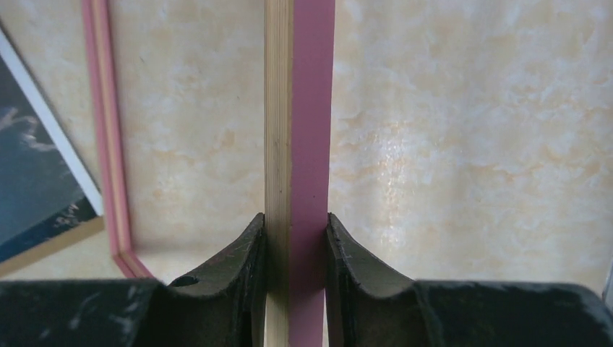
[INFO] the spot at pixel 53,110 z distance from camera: 358 millimetres
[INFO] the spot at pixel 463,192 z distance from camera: 339 millimetres
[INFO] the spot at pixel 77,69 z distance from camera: 345 millimetres
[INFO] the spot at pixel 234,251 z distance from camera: 96 millimetres
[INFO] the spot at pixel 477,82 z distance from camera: 315 millimetres
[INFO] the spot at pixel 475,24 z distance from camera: 303 millimetres
